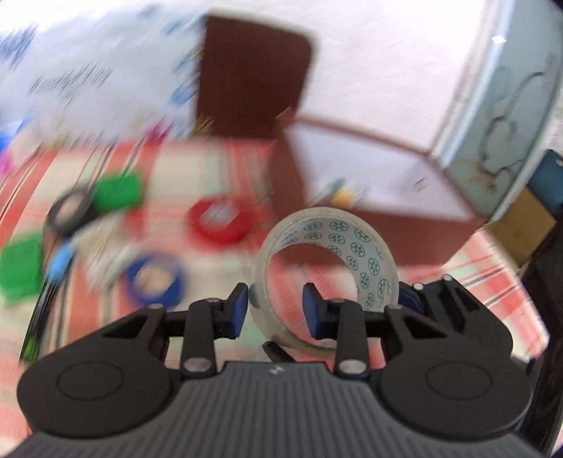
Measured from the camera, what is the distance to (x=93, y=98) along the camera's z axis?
1.083 feet

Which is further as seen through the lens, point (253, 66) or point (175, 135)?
point (175, 135)

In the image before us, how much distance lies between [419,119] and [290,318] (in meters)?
0.650

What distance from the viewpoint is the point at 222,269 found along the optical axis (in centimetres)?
26.7

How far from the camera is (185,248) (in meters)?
0.274

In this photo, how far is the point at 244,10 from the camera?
33.2cm

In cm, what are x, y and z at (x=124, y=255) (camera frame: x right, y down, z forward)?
(-14.0, 2.6, 21.6)

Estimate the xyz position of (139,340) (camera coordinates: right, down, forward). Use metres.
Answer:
(-0.041, 0.035, 0.067)

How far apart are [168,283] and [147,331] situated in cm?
15.9

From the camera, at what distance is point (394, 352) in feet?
0.234

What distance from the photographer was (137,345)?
65 mm

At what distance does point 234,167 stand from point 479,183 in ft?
3.520

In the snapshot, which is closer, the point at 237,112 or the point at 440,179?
the point at 440,179

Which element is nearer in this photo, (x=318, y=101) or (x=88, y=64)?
(x=88, y=64)

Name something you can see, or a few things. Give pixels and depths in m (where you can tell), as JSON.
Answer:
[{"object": "clear tape roll", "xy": [355, 247]}, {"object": "red checked cloth", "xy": [211, 169], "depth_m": 0.387}, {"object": "white printed package", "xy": [88, 70], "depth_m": 0.294}, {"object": "open brown cardboard box", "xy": [387, 211], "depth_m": 0.231}]

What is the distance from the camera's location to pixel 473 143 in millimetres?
693

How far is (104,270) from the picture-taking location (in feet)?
0.662

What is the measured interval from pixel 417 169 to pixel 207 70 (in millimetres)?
412
